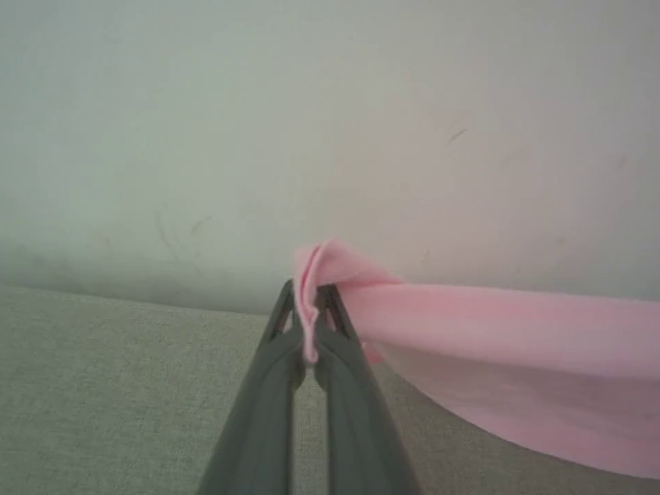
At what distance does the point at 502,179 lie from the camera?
0.292m

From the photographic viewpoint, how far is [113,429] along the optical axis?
16.5cm

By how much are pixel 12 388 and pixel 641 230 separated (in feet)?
1.645

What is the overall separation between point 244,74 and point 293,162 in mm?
76

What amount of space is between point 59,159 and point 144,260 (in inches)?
4.98

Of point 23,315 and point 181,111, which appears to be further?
point 181,111

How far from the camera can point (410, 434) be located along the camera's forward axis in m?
0.201

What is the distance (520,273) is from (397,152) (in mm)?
200

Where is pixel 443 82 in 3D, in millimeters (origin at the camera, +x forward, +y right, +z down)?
(245, 81, -117)

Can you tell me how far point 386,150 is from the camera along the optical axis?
0.280 m

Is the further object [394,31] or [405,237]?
[405,237]

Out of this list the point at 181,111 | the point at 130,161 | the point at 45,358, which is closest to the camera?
the point at 45,358

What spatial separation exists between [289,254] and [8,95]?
0.274 m

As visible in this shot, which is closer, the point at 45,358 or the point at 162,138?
the point at 45,358

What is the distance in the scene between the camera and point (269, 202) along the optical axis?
1.048 ft

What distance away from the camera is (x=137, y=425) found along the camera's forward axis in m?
0.169

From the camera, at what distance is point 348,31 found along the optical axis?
0.226 metres

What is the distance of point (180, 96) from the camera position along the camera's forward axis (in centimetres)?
25.8

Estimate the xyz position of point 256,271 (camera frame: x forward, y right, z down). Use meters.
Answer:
(0.378, -0.083, 0.027)

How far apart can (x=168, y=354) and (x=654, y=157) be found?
398 millimetres

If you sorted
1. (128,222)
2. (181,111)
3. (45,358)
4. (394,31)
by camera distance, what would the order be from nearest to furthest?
1. (45,358)
2. (394,31)
3. (181,111)
4. (128,222)

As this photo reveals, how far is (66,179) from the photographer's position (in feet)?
1.025

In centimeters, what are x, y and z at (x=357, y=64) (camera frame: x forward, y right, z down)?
(23.9, 1.9, -12.7)
